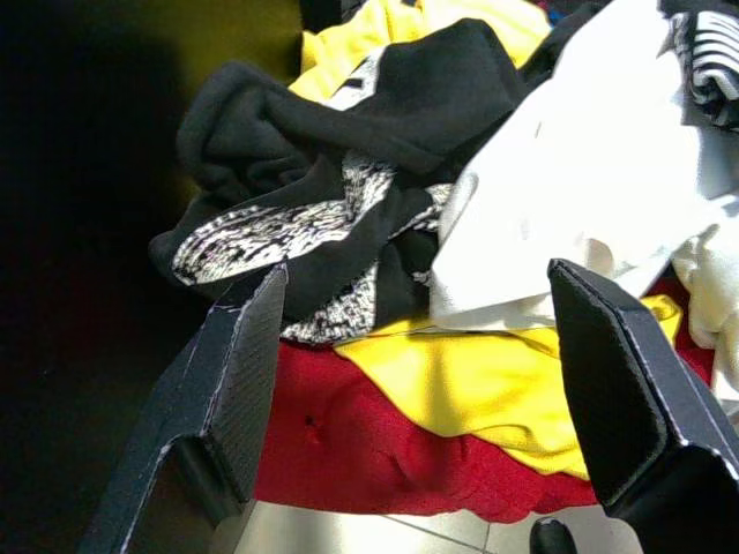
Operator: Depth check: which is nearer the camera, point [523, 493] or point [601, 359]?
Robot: point [601, 359]
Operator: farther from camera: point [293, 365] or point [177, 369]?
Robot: point [293, 365]
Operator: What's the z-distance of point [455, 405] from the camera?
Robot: 203 mm
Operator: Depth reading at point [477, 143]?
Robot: 186 mm
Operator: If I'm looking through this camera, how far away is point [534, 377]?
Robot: 205 mm
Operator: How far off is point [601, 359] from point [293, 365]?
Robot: 152 mm
